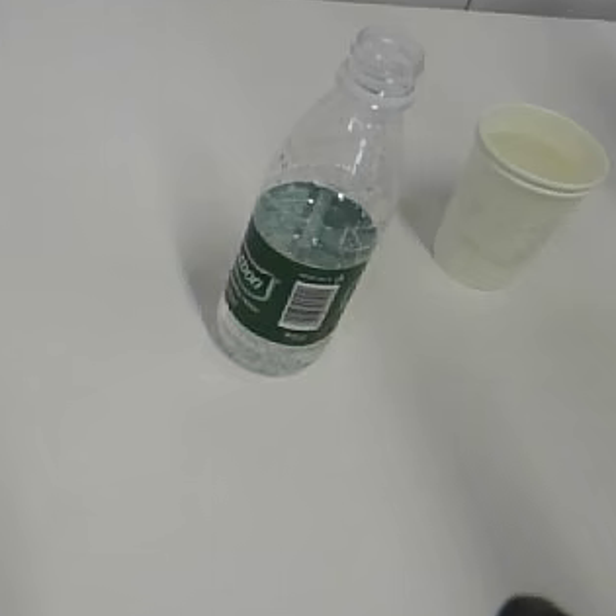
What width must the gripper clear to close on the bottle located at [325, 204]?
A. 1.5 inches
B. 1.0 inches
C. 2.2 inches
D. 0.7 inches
C.
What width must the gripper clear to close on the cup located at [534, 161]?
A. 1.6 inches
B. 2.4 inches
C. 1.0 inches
B.
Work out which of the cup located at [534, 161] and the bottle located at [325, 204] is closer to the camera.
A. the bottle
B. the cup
A.
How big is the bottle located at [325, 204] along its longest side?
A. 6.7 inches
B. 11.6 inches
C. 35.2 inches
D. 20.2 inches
A.
